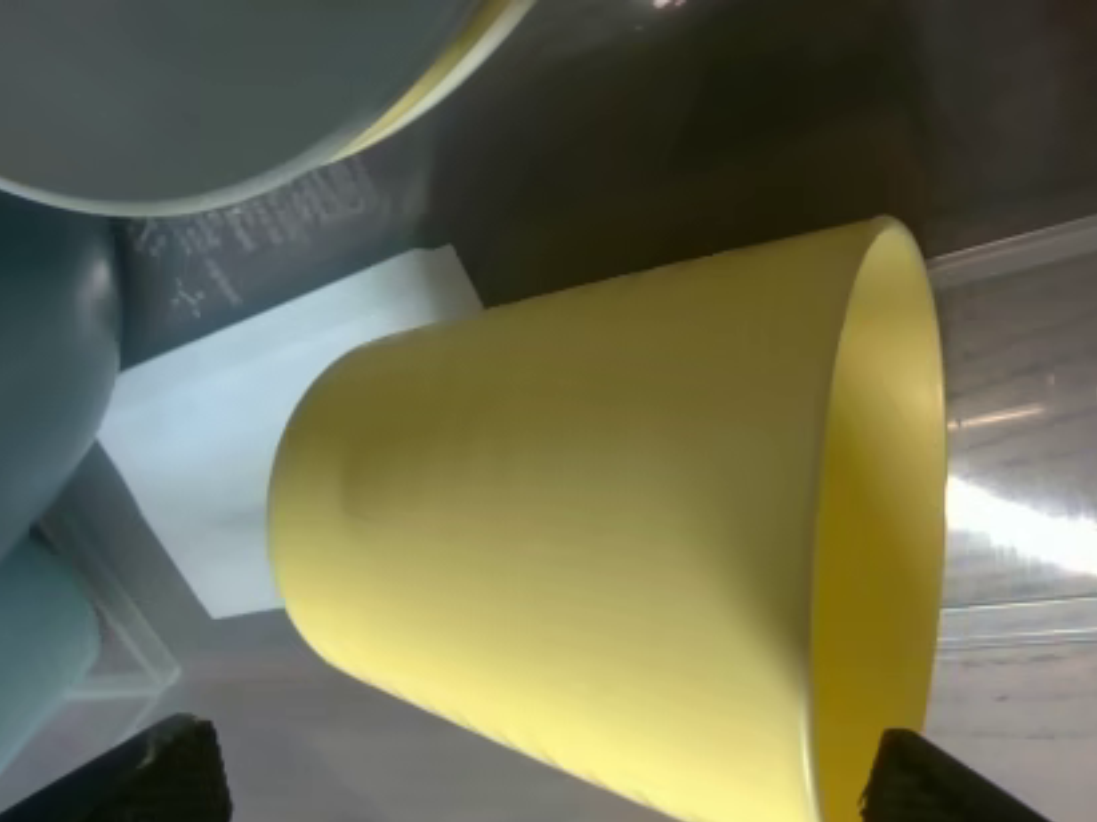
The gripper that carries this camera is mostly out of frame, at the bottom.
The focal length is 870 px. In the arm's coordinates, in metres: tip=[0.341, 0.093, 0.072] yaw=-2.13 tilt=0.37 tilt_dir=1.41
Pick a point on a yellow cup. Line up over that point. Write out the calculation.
Yellow cup: pixel (609, 484)
Where the gripper would land: (691, 432)
Gap right in the picture ≈ 0.002 m
Gap up in the picture ≈ 0.031 m, ignoring height (the point only appears below the landing spot because of the viewpoint)
Picture right, in the arm's axes = (cos(yaw), sin(yaw)) = (cos(-2.13), sin(-2.13)) = (-0.531, -0.848)
Picture up, in the arm's axes = (-sin(yaw), cos(yaw)) = (0.848, -0.531)
Move = gap right × picture right + gap up × picture up = 0.002 × (-0.531, -0.848) + 0.031 × (0.848, -0.531) = (0.025, -0.018) m
New position = tip + move = (0.341, 0.093) + (0.025, -0.018) = (0.366, 0.075) m
Distance to move = √(0.025² + (-0.018)²) = 0.031 m
Lined up already (within 0.02 m)? 0.031 ≥ 0.02, so no
